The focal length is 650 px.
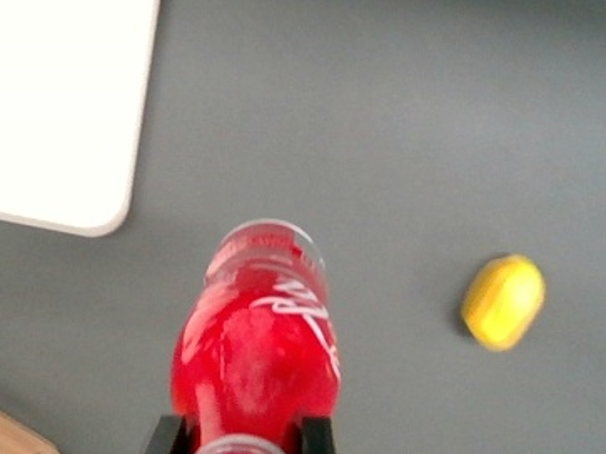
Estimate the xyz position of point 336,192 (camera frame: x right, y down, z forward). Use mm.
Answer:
(29, -30, 569)

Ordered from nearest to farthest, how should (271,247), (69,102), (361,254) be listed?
(271,247) < (69,102) < (361,254)

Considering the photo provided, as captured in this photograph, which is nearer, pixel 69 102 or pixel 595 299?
pixel 69 102

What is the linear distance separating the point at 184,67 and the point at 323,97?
11.9 cm

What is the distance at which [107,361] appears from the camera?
1.932ft

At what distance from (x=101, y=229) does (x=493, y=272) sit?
349 mm

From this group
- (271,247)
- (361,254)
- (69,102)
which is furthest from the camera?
(361,254)

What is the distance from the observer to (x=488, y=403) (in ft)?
2.044

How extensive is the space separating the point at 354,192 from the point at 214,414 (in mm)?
431

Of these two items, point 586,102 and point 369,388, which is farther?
point 369,388

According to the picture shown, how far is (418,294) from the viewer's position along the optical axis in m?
0.595

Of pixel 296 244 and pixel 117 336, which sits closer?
pixel 296 244

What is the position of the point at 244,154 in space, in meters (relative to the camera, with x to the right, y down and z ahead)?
(-0.051, -0.063, 0.556)

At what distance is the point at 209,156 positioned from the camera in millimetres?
555

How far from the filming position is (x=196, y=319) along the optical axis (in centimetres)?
18.5

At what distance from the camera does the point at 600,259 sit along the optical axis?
1.964ft

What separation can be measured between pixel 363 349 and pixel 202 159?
22.9cm

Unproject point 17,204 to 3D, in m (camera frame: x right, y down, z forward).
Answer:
(-0.250, -0.020, 0.551)

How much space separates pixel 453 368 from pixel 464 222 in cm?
14.0

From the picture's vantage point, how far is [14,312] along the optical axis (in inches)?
22.58

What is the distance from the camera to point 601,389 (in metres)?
0.627

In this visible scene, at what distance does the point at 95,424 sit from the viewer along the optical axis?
0.602m

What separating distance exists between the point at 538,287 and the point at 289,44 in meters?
0.299
